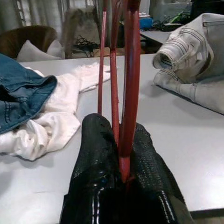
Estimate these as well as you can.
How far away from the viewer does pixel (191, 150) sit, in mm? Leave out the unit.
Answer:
306
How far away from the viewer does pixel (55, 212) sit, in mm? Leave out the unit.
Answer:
214
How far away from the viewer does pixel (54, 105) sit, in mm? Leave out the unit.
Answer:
392
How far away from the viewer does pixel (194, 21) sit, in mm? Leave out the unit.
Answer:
376
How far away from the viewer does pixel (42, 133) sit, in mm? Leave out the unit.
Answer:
290
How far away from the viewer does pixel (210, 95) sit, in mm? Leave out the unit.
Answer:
413
